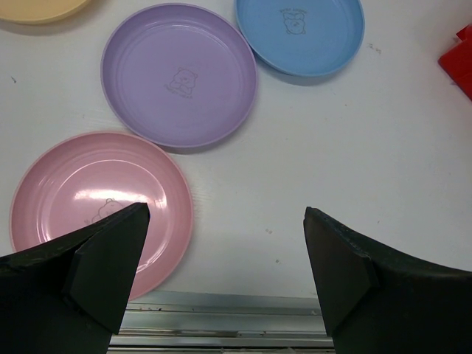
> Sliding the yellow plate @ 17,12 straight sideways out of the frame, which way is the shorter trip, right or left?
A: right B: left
B
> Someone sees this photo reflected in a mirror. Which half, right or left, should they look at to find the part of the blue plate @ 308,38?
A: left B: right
A
